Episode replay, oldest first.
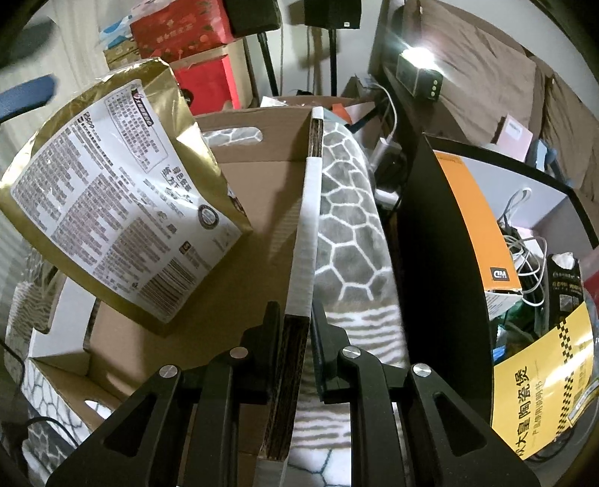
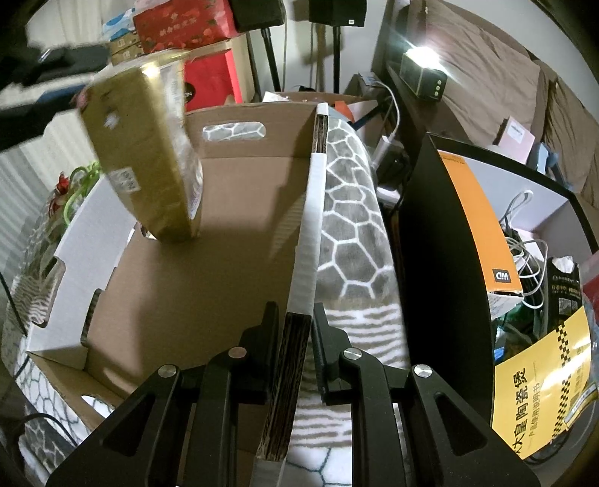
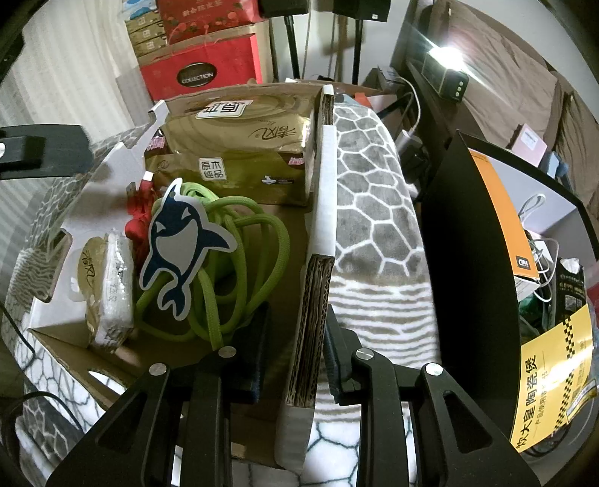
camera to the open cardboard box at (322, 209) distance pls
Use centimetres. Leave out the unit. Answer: 9.6
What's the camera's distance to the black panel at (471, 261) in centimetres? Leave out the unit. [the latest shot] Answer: 13.5
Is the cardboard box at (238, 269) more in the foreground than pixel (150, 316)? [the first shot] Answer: No.
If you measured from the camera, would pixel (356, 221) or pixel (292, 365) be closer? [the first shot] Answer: pixel (292, 365)
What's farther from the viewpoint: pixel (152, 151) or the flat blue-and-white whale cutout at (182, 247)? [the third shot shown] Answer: pixel (152, 151)
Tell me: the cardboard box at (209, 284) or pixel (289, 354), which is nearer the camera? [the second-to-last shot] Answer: pixel (289, 354)
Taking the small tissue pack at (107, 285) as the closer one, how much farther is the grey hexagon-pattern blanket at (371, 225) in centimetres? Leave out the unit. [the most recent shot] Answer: 8.7
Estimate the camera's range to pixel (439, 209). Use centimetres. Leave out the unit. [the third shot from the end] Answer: 14.5
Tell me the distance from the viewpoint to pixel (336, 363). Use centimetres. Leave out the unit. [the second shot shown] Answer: 7.3
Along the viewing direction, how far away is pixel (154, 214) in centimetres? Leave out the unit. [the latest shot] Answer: 12.2
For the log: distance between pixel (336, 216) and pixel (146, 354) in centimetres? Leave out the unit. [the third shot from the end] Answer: 18.0
